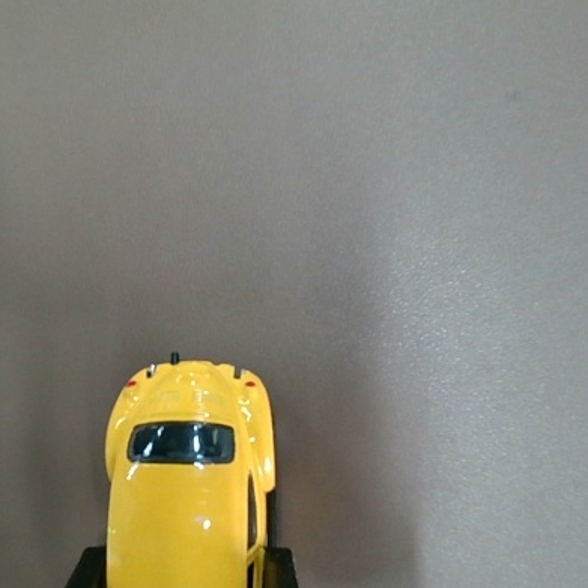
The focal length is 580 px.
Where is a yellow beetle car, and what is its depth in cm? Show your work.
Position in the image: (190, 445)
Opposite edges: (107, 533), (267, 535)
Size in the image = sqrt((267 - 107)^2 + (535 - 533)^2) = 160 px
Real size: about 3.9 cm
Distance = focal length * real size / size in the image = 580 * 3.9 / 160 = 14.1 cm
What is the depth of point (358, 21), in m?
0.17
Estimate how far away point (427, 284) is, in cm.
16.3
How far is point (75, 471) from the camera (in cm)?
17.8
